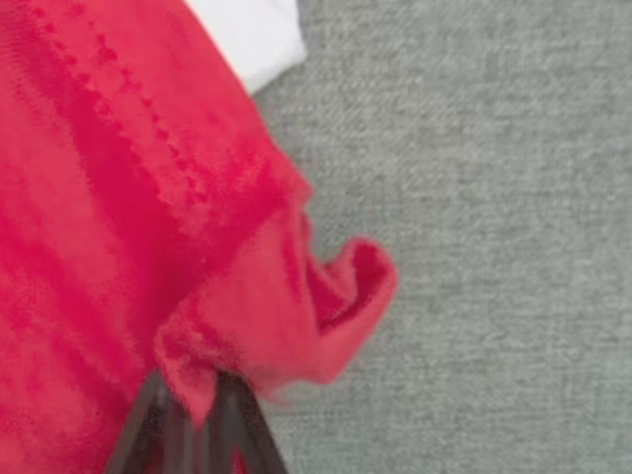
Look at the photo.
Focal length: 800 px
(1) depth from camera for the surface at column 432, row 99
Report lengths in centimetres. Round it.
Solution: 11 centimetres
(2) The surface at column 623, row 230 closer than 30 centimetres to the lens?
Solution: yes
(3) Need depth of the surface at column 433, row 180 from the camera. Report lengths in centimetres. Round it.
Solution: 12 centimetres
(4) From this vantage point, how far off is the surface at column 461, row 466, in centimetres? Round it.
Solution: 13 centimetres
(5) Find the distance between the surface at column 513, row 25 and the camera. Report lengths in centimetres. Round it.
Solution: 11 centimetres
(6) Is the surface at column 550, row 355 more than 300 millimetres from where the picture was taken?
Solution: no
